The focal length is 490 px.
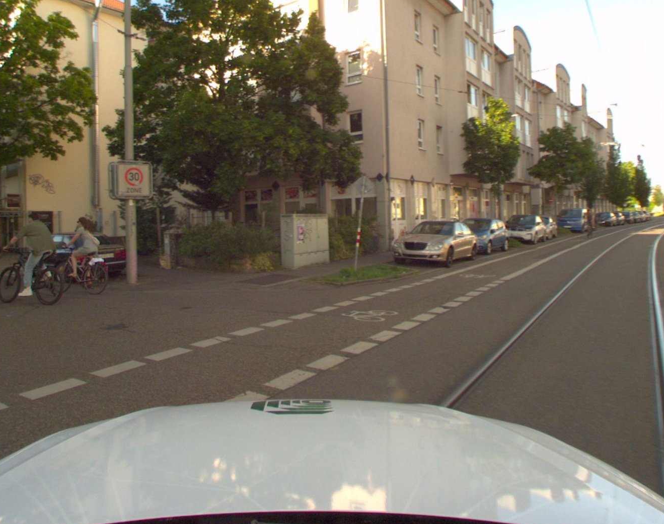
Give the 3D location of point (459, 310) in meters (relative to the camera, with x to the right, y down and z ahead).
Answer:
(1.98, 0.73, 8.13)

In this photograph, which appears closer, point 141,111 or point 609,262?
point 609,262

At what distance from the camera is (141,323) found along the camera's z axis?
292 inches

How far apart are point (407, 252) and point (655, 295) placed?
7.19 meters

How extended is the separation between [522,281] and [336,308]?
524 cm

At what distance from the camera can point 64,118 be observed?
934 inches

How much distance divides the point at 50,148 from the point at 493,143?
23275mm

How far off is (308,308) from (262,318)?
1197 mm

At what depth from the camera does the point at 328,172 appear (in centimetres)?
1604

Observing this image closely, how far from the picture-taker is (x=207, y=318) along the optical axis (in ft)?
25.0

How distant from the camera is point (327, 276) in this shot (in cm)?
1303

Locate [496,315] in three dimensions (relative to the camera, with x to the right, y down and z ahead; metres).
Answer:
(2.42, 0.75, 7.76)

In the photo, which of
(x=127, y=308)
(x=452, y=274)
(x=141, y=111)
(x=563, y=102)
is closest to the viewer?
(x=127, y=308)

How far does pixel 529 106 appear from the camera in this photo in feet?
133

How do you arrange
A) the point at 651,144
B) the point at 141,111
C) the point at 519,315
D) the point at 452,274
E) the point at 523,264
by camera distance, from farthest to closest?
the point at 651,144, the point at 141,111, the point at 523,264, the point at 452,274, the point at 519,315

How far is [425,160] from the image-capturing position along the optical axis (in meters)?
24.9

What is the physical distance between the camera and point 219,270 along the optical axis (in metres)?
14.5

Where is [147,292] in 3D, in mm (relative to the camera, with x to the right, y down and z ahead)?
(-4366, 690, 11206)

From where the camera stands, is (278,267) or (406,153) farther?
(406,153)

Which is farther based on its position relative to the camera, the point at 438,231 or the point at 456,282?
the point at 438,231

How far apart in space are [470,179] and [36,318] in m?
27.2

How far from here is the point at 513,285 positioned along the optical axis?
10.8m

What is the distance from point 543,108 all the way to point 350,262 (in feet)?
125
